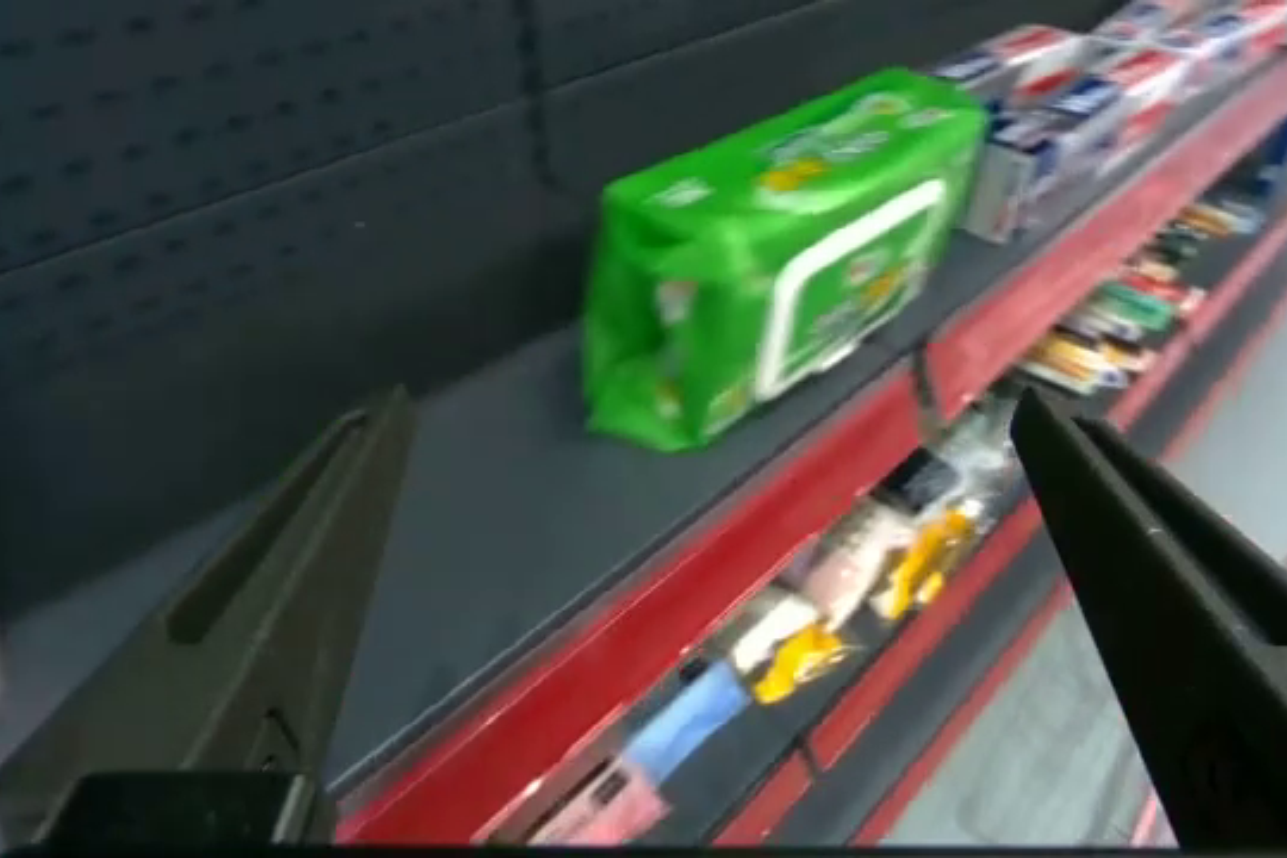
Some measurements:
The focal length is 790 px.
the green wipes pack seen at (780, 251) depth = 11 inches.
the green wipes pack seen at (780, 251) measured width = 4 inches.
